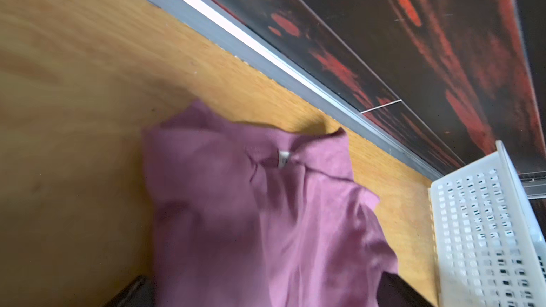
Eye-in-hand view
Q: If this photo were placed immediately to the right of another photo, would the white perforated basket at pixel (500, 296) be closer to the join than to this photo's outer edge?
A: no
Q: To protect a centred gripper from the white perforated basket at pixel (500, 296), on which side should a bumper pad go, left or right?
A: right
